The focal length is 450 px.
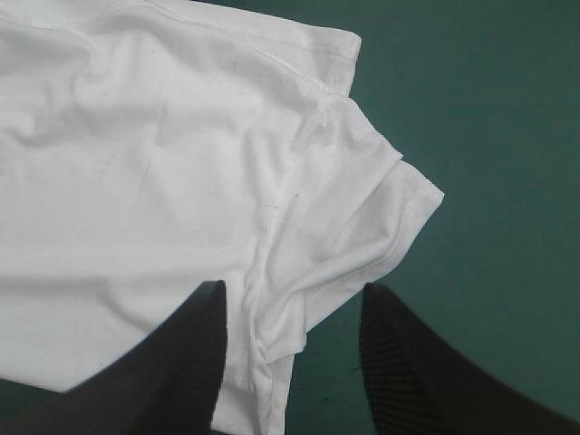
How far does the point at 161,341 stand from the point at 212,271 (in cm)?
27.3

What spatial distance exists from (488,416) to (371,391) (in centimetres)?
4.9

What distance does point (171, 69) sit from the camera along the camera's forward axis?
38.9cm

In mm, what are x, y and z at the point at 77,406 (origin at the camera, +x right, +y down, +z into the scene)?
(-30, 30, 65)

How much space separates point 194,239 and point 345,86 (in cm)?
18.2

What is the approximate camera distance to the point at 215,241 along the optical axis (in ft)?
1.18

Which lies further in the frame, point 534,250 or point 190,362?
point 534,250

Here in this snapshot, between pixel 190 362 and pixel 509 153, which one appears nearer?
pixel 190 362

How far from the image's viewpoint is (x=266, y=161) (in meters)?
0.37

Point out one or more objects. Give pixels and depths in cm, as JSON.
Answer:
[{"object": "spread sleeve", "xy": [362, 207], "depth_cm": 36.5}]

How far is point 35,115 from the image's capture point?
0.38 m

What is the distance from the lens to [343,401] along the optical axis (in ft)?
1.11

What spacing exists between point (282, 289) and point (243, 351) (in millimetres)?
55

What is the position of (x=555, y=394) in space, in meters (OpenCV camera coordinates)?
(0.200, 0.148, 0.338)

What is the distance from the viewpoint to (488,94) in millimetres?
383

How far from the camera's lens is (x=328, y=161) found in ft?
1.22

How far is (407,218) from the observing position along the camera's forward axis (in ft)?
1.19
